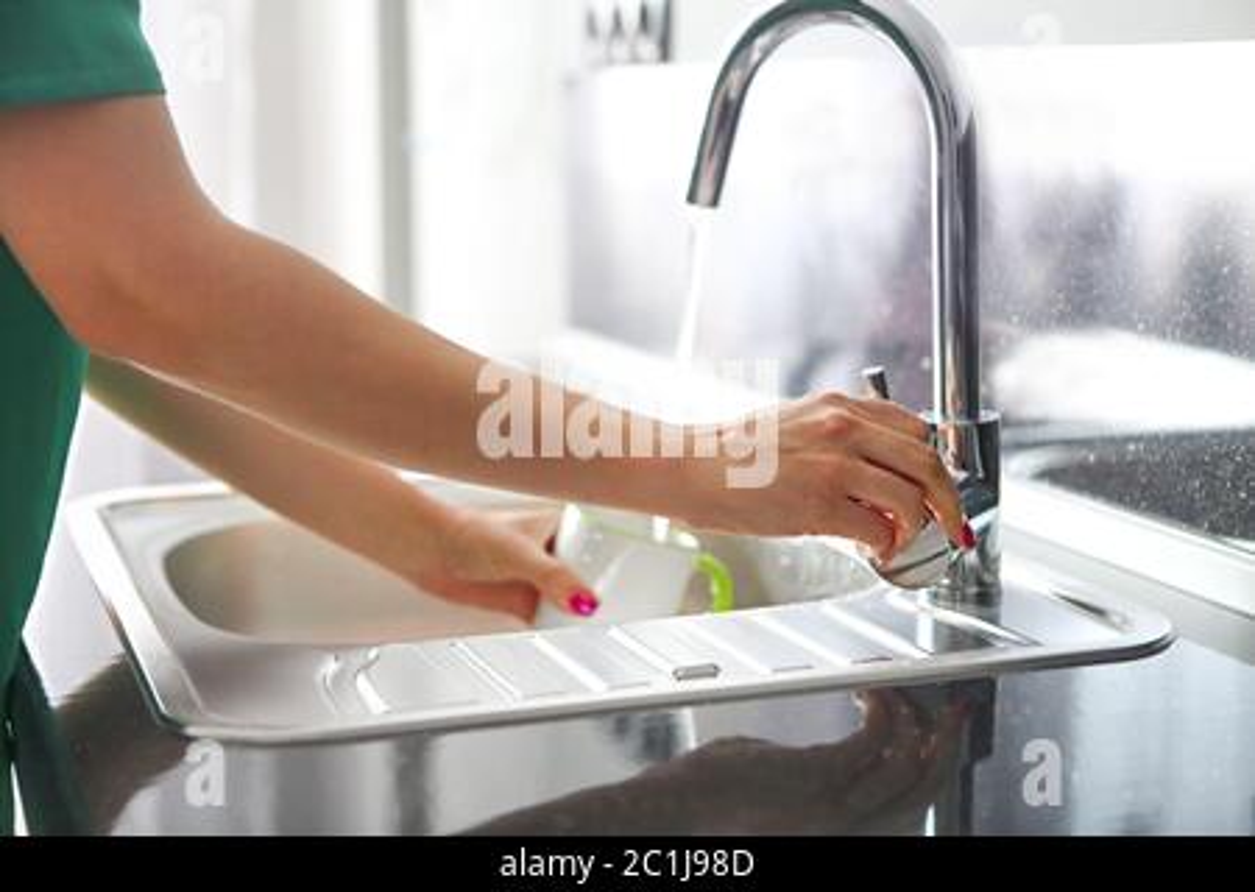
Estimate depth: the white cup. Tell me briefly.
Answer:
About 1.99 m.
Estimate depth: pixel (37,341). Tell me briefly.
Answer:
About 1.67 m.
Estimate depth: pixel (163,168). Tell me briefly.
Answer:
About 1.50 m.
Estimate depth: pixel (712,500). Tell me briefly.
Answer:
About 1.60 m.
Estimate depth: pixel (960,441). Tell me briefly.
Answer:
About 1.72 m.
